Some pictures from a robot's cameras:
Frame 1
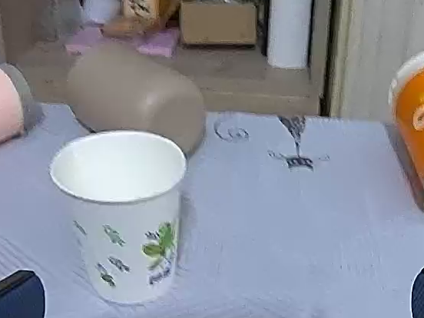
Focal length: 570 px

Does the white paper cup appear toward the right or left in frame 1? Left.
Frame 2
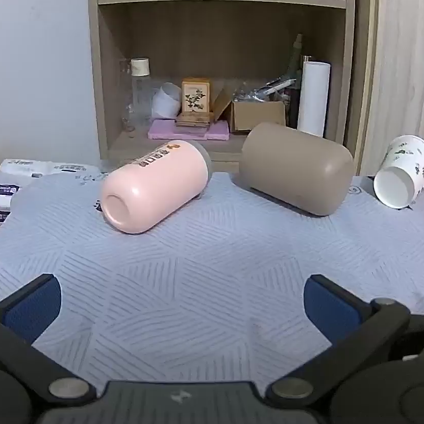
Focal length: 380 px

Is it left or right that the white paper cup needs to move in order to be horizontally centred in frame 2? Left.
